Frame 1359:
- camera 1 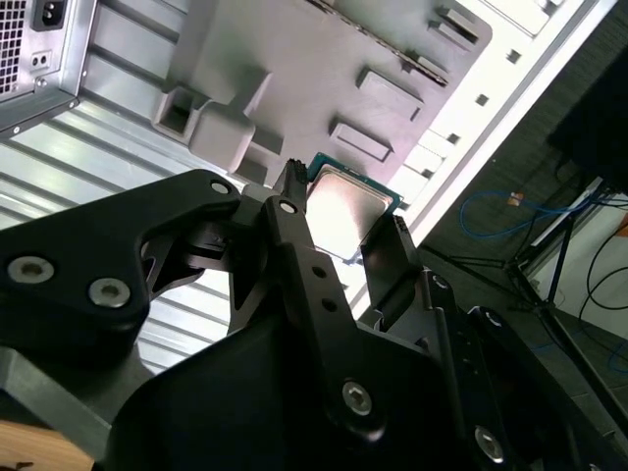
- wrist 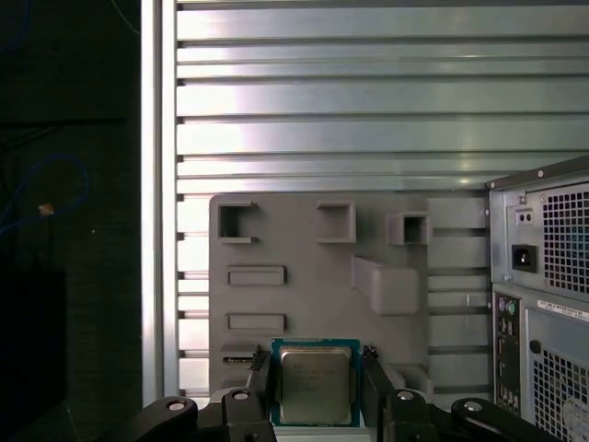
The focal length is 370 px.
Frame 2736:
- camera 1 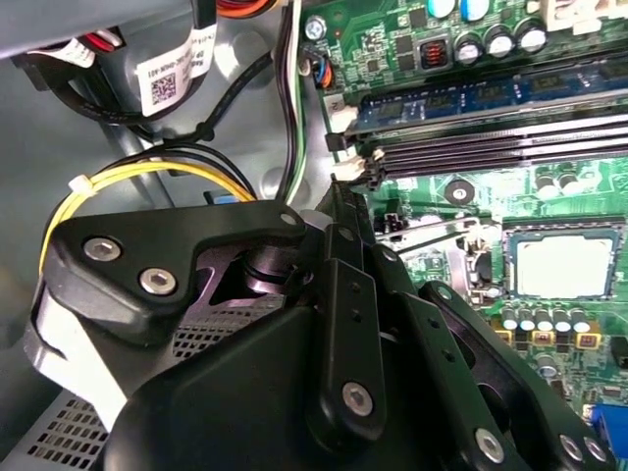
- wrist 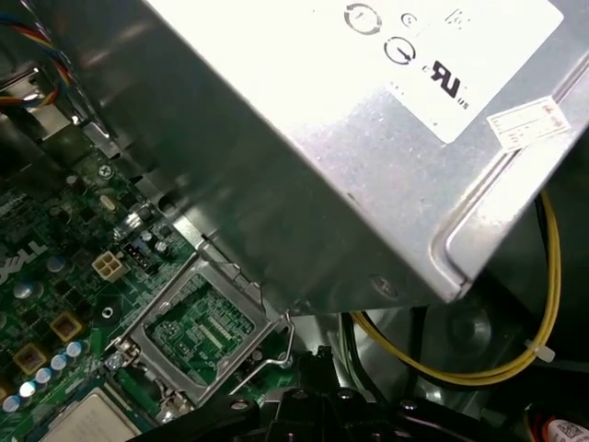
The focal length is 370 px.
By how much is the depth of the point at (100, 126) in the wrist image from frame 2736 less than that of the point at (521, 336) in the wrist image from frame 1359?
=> 4.7 in.
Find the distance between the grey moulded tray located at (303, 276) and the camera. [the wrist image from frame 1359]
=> Roughly 14.3 in.
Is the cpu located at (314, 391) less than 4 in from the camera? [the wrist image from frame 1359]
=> No.
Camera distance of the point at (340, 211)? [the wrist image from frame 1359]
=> Roughly 14.3 in.
